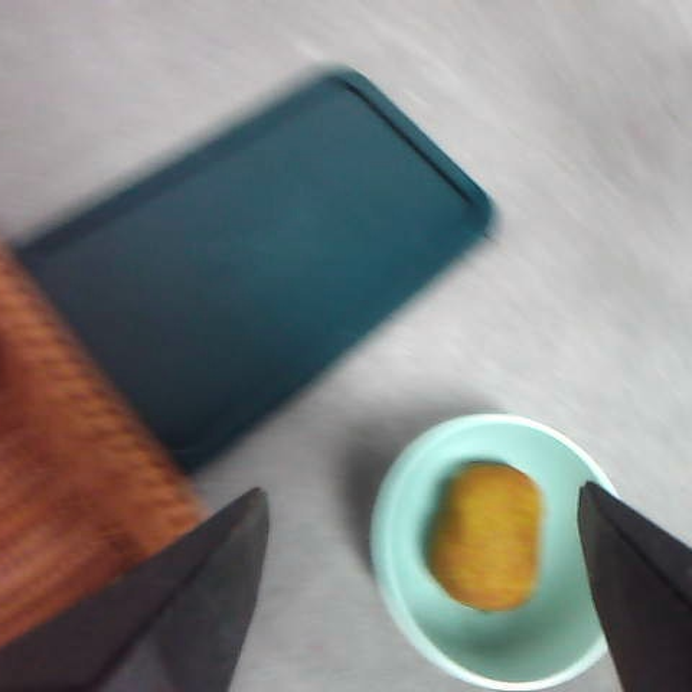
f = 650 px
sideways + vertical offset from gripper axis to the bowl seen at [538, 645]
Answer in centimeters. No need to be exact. right 5 and down 17
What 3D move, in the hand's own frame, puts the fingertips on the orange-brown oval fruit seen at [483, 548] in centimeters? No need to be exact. right 3, down 13 and forward 15
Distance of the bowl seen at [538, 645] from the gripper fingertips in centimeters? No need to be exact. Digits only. 23
